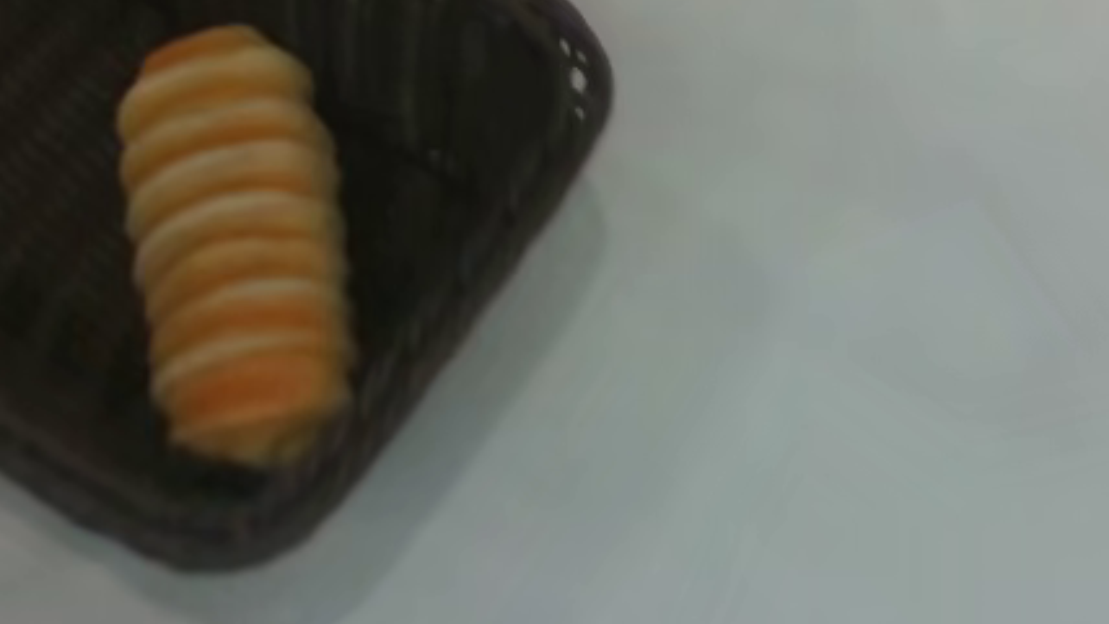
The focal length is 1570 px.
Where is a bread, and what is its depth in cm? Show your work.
Location: (231, 164)
Edges: (136, 259), (340, 237)
Span in pixels = √((340 − 136)² + (259 − 237)²) = 205 px
Real span ≈ 6.0 cm
Depth = focal length × real span ÷ span in pixels = 1570 × 6.0 ÷ 205 = 46.0 cm
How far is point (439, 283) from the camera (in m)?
0.43
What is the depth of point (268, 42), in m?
0.53
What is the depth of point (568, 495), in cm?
51.7
